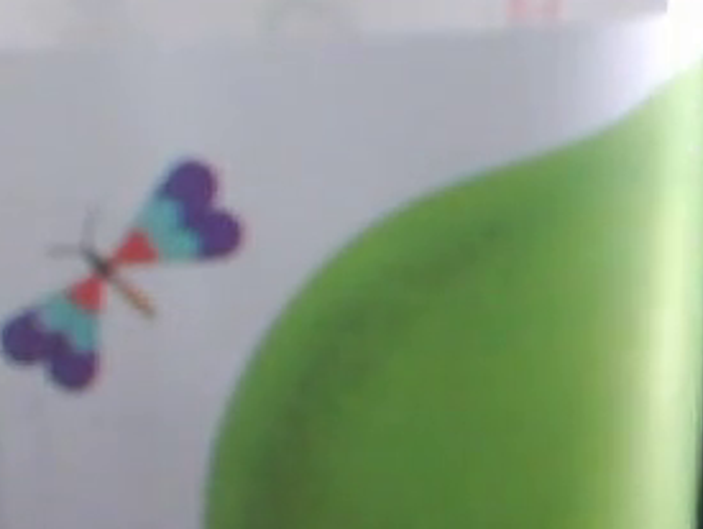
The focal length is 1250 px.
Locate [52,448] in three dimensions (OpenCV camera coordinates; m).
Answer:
(-0.016, 0.010, 0.067)

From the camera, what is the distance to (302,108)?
6.4 cm

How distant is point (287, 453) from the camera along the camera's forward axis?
0.219 feet

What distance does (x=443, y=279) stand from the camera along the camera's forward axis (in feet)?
0.22

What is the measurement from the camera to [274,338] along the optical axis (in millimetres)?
66

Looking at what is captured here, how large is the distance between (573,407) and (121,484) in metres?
0.03

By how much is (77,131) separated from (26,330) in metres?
0.01

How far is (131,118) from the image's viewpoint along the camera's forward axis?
0.207 ft

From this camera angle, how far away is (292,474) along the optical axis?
0.07m

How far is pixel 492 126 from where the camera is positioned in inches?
2.57

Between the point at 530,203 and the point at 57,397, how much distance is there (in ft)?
0.09

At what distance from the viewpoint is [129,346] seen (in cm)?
6.5

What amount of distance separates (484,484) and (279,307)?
1.5 cm

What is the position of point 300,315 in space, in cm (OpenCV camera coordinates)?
(-0.3, 0.3, 6.6)

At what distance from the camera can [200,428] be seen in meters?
0.07

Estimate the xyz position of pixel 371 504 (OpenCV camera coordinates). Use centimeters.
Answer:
(0.1, 1.3, 6.8)
